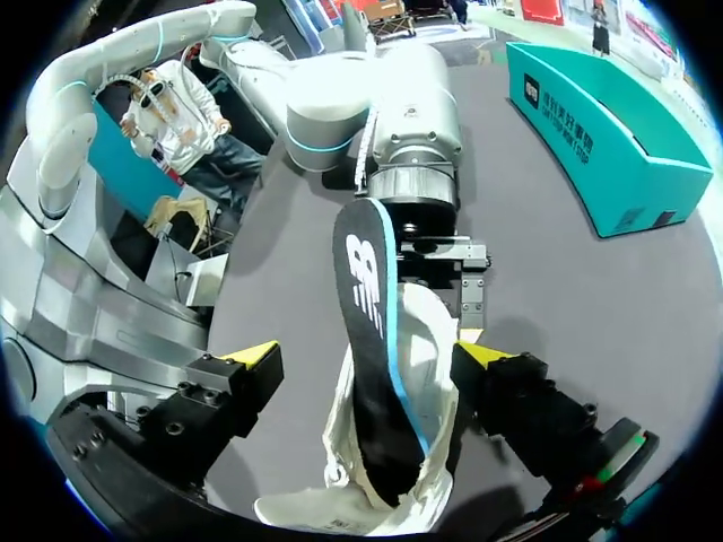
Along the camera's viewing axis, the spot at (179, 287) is 84.7 cm out.
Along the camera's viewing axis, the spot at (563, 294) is 19.4 cm out.
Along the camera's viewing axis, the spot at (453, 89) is 44.4 cm out.
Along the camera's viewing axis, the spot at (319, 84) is 21.1 cm out.
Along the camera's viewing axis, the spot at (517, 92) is 30.8 cm out.
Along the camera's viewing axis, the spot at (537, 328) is 19.3 cm out.
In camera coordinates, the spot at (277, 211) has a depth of 43.2 cm.
